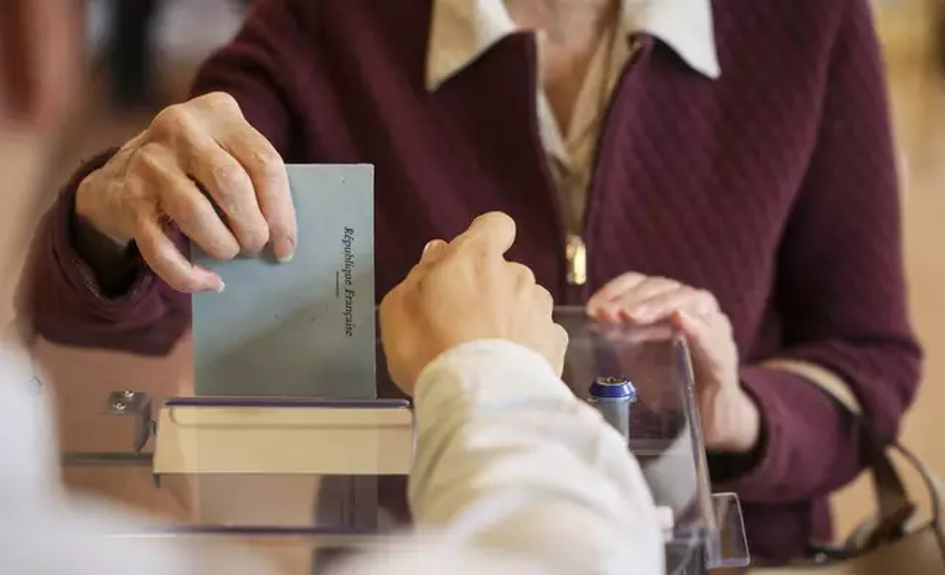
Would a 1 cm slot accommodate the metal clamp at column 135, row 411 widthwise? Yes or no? no
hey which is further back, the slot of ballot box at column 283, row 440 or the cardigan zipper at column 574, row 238 It would be the cardigan zipper.
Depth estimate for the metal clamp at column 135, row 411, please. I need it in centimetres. About 85.7 cm.
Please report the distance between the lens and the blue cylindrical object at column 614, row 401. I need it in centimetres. Close to 82.9 cm.
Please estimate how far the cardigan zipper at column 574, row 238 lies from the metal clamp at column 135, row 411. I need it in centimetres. Straight line: 38.0 cm.
